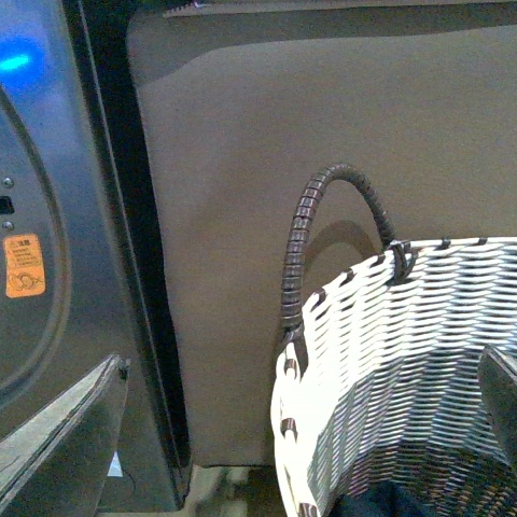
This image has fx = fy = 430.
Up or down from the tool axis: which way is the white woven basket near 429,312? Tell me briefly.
The gripper should go down.
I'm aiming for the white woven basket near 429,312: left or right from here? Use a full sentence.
For alignment with the white woven basket near 429,312, the direction of travel is right.
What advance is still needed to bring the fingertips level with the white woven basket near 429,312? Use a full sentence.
The approach-axis offset between the TCP and the white woven basket near 429,312 is 0.234 meters.
